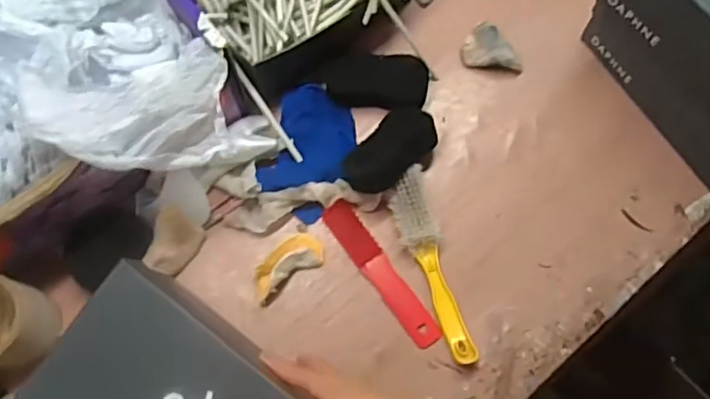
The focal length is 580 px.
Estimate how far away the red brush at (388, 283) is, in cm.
66.4
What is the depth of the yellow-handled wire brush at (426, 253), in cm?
65.2
